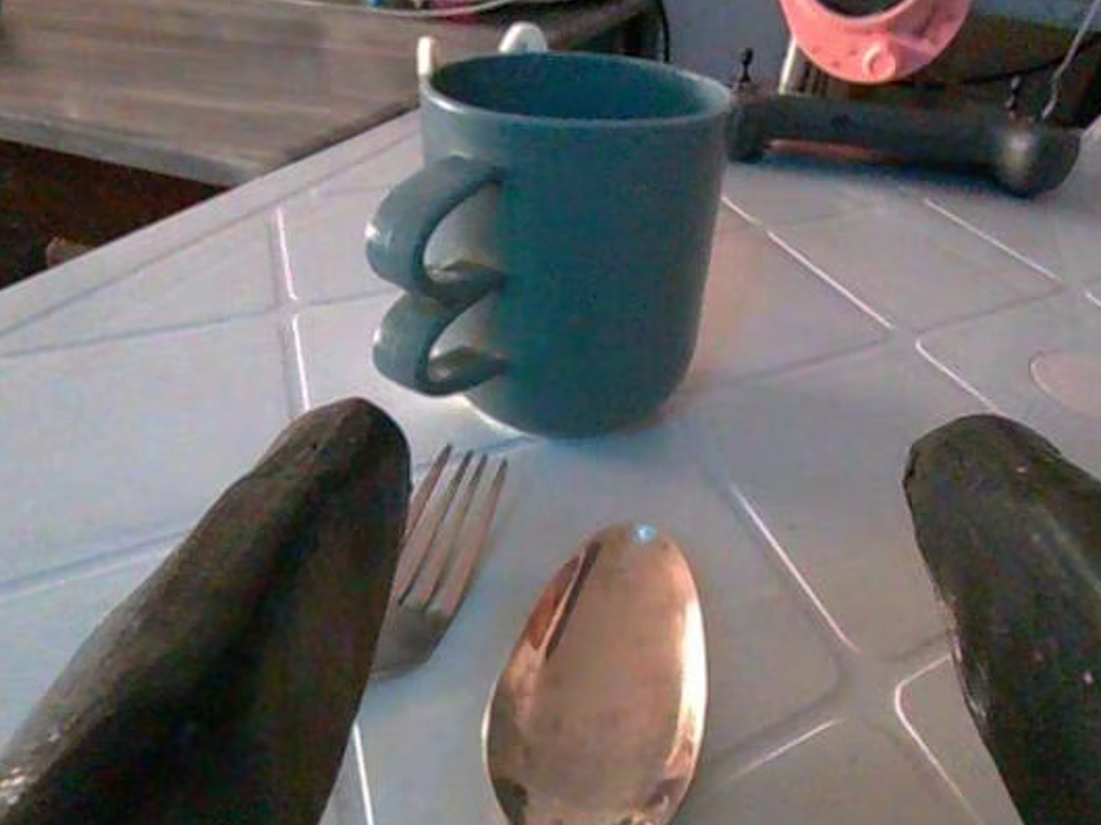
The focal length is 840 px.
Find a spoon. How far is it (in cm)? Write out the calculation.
Pixel: (601, 701)
Opposite edges: (487, 715), (705, 715)
Size in pixels = 705 - 487 = 218 px
Actual size ≈ 4.1 cm
Distance = focal length × actual size / size in pixels = 840 × 4.1 / 218 = 15.8 cm
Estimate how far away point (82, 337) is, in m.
0.263
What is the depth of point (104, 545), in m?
0.187
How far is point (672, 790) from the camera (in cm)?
14.5
